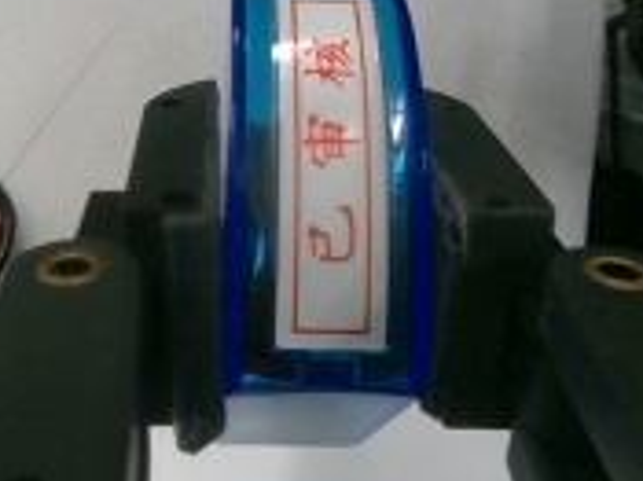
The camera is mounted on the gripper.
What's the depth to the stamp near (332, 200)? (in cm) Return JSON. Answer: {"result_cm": 9.7}
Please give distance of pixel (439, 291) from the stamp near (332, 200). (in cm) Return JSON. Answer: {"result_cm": 1.7}
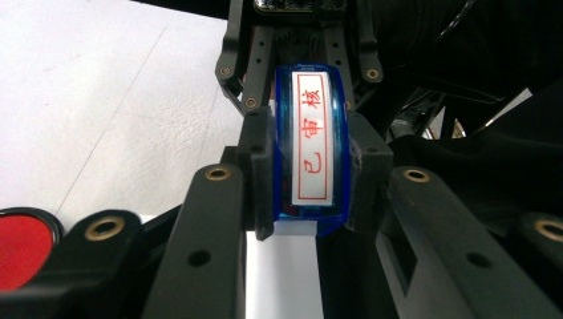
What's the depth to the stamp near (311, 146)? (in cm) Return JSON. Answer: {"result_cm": 9.5}
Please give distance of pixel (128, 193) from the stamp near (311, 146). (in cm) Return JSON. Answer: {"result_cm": 19.8}
